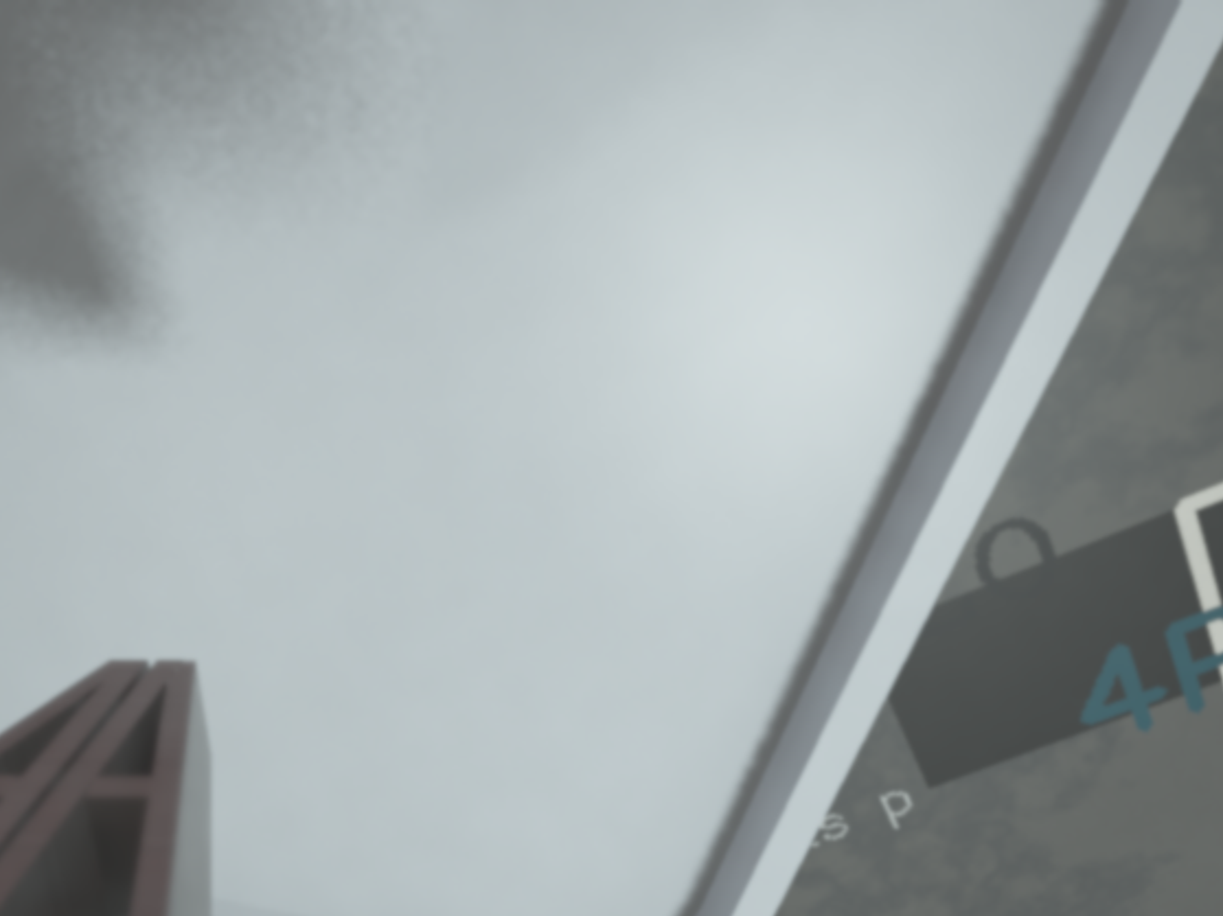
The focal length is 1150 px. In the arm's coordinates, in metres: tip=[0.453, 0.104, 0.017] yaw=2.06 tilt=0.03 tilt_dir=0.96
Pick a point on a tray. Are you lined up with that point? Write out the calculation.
Tray: at (373, 430)
Spot straight below the gripper: (299, 428)
Offset right in the picture: about 0.009 m
Offset up in the picture: about 0.000 m
Picture right, in the arm's axes = (cos(yaw), sin(yaw)) = (cos(2.06), sin(2.06)) = (-0.470, 0.883)
Picture up, in the arm's axes = (-sin(yaw), cos(yaw)) = (-0.883, -0.470)
Move = offset right * picture right + offset up * picture up = 0.009 * (-0.470, 0.883) + 0.000 * (-0.883, -0.470) = (-0.004, 0.008) m
New position = tip + move = (0.453, 0.104) + (-0.004, 0.008) = (0.449, 0.112) m
Distance to move = sqrt((-0.004)^2 + 0.008^2) = 0.009 m
Lined up (within 0.02 m)? 0.009 < 0.02, so yes
